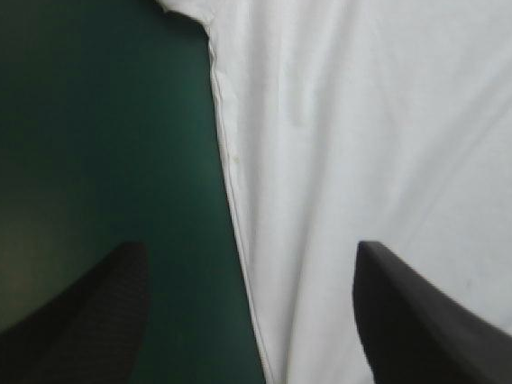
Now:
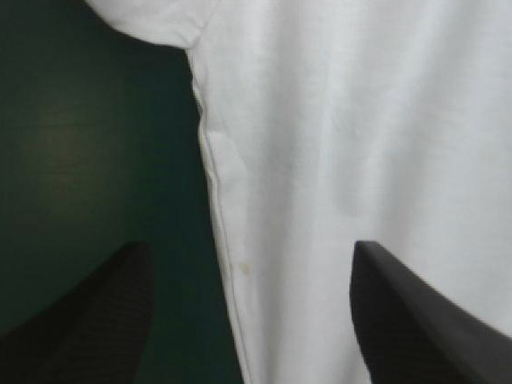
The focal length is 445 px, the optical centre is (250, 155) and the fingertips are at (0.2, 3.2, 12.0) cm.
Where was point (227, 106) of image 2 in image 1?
[227, 59]
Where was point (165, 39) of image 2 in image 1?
[197, 15]
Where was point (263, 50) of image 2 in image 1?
[245, 33]
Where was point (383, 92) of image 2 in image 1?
[311, 53]
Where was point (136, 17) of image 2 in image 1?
[184, 2]
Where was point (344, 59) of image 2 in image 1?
[289, 34]
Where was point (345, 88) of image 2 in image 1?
[290, 51]
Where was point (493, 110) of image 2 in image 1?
[369, 65]
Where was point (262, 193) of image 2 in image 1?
[246, 111]
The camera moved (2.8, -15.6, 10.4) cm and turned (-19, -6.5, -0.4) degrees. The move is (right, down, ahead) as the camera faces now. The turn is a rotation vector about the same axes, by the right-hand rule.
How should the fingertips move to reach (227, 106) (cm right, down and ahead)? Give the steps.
Match in image 1: (227, 59)
Lens distortion: small
With the camera's turn undone = (227, 59) rotated by (19, 6.5, 0.4) degrees = (280, -115)
Shift in y = -115 - 106 = -221 px
Pixels from centre = -115 - 155 = -270 px
Depth = (focal length * move down - pixels from centre * move ahead) / shift = (445 * (-15.6) - (-270) * 10.4) / (-221) = (-6942 - (-2808)) / (-221) = -4134 / (-221) = 18.7 cm
Right of the camera = (x - centre x) * depth / focal length = (227 - 250) * 18.7 / 445 = -1.0 cm
Down from the camera = (y - centre y) * depth / focal length = (106 - 155) * 18.7 / 445 = -2.1 cm
From the fingertips = (right, down, depth) - fingertips = (-1.0, -2.1, 18.7) - (0.2, 3.2, 12.0) = (-1.2, -5.3, 6.7) cm
Would closing now pinch that exact spot? no
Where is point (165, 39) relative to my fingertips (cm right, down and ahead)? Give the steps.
Match in image 1: (197, 15)
Lens distortion: small
With the camera's turn undone = (197, 15) rotated by (19, 6.5, 0.4) degrees = (245, -172)
Shift in y = -172 - 39 = -211 px
Pixels from centre = -172 - 155 = -327 px
Depth = (focal length * move down - pixels from centre * move ahead) / shift = (445 * (-15.6) - (-327) * 10.4) / (-211) = (-6942 - (-3400.8)) / (-211) = -3541.2 / (-211) = 16.8 cm
Right of the camera = (x - centre x) * depth / focal length = (165 - 250) * 16.8 / 445 = -3.2 cm
Down from the camera = (y - centre y) * depth / focal length = (39 - 155) * 16.8 / 445 = -4.4 cm
From the fingertips = (right, down, depth) - fingertips = (-3.2, -4.4, 16.8) - (0.2, 3.2, 12.0) = (-3.4, -7.6, 4.8) cm
Would closing now pinch that exact spot? no
